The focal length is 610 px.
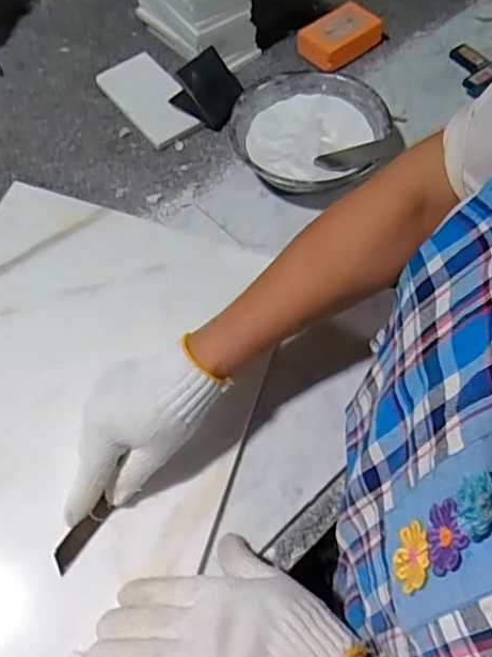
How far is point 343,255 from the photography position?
43.0 cm

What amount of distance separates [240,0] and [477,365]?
0.634 metres

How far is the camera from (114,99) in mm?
750

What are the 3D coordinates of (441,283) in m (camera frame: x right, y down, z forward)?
(0.086, -0.020, 0.264)

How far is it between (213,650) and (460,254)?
0.288 meters

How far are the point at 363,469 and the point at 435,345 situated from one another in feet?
0.270

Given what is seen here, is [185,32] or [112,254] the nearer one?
[112,254]

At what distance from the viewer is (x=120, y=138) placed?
719 millimetres

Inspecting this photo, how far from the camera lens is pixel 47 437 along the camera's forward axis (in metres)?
0.503

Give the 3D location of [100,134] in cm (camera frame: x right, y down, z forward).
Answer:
(-17.3, -23.2, 72.6)

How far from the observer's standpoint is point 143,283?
57.2cm

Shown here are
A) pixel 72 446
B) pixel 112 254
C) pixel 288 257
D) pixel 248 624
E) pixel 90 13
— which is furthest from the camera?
pixel 90 13

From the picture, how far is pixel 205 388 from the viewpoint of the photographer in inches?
17.24

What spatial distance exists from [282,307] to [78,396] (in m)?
0.198

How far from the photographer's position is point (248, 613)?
0.397 m

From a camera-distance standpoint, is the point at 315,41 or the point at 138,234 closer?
the point at 138,234

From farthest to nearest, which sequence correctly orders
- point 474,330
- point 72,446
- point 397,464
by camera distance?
1. point 72,446
2. point 397,464
3. point 474,330

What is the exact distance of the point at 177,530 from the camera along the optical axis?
0.473m

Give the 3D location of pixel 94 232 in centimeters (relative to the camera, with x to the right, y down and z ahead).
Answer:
(-14.9, -9.5, 60.3)

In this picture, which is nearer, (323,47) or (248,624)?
(248,624)

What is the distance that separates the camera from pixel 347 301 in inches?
17.76

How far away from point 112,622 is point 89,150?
50.4 centimetres

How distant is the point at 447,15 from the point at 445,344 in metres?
0.734
